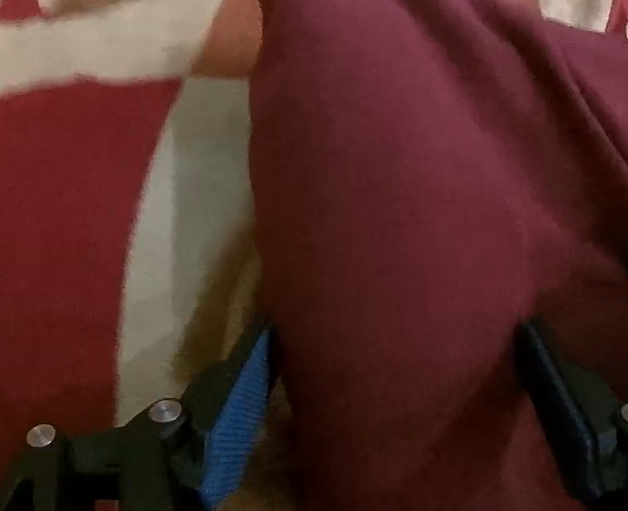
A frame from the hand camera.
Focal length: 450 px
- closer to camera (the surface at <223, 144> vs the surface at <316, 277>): the surface at <316, 277>
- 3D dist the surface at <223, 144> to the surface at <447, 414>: 14.5 centimeters
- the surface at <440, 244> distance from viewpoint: 10.4 centimeters
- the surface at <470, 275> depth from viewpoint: 10.4 centimeters
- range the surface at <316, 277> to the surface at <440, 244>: 3.0 centimeters
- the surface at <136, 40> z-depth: 23.1 centimeters
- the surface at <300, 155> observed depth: 11.4 centimeters
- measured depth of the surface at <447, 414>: 9.3 centimeters
